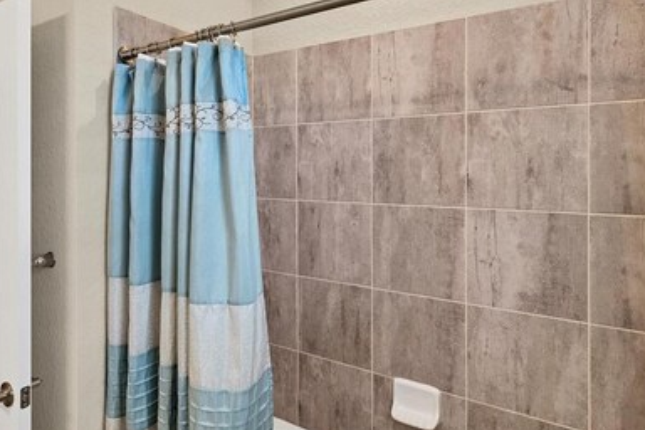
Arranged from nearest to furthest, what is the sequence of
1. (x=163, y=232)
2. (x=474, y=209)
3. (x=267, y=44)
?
(x=163, y=232)
(x=474, y=209)
(x=267, y=44)

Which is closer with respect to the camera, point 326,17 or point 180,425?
point 180,425

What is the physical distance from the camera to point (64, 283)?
47.5 inches

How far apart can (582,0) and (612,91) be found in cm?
26

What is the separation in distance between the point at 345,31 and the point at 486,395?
1.29m

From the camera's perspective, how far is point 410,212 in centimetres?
159

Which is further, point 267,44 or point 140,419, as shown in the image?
point 267,44

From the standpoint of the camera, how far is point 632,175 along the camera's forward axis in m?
1.33

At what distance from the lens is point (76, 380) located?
1.21 m

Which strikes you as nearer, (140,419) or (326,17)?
(140,419)

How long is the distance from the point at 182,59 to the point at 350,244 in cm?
89

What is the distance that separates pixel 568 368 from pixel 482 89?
0.82m

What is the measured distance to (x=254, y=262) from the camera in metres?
1.20

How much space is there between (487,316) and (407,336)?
266 mm

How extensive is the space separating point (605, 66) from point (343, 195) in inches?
32.9

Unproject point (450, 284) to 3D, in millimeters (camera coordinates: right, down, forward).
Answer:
(387, 210, 1562)

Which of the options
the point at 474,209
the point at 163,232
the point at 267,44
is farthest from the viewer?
the point at 267,44

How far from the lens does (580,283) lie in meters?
1.41

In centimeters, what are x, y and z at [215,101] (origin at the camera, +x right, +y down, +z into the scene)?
(-28, -30, 115)

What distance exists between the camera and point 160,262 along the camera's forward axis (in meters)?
1.30

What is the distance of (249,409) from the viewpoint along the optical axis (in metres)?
1.25

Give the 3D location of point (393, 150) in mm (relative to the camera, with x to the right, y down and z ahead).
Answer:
(229, -226, 1593)

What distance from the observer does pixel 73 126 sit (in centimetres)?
115
